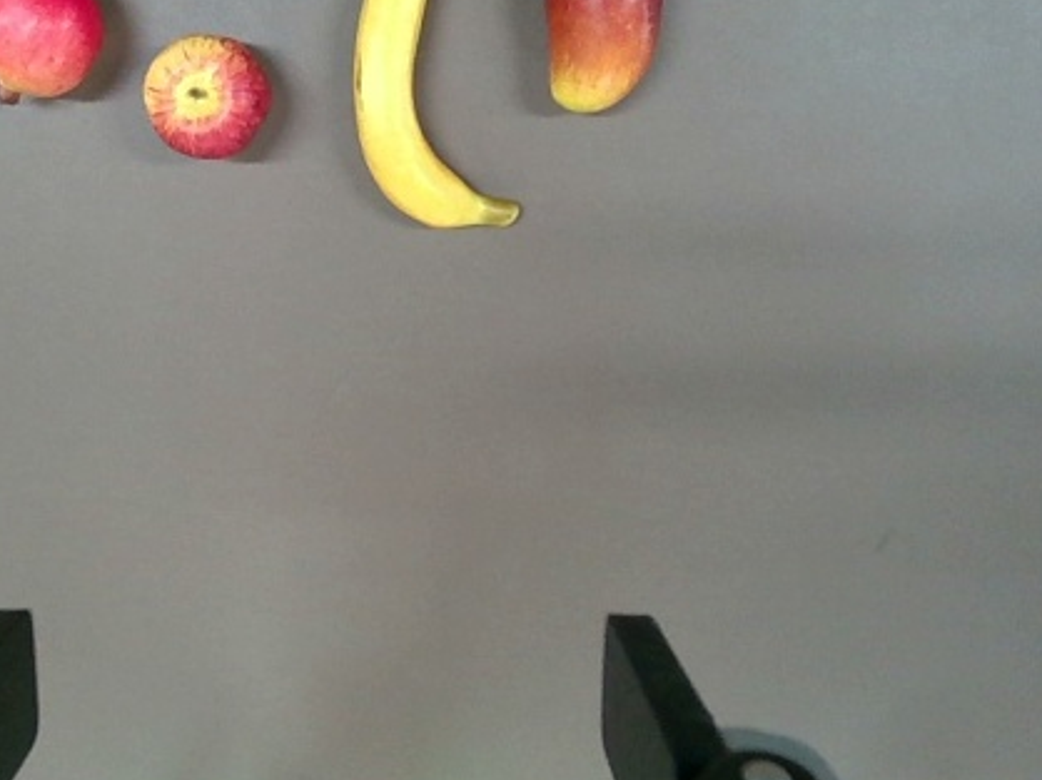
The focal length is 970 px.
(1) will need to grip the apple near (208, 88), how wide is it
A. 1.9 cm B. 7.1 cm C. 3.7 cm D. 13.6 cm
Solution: B.
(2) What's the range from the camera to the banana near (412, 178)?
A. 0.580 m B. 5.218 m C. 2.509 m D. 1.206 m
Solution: A.
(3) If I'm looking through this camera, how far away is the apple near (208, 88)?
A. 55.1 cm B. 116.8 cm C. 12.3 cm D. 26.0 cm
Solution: A.
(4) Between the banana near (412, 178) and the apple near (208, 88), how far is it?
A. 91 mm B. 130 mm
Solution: B.
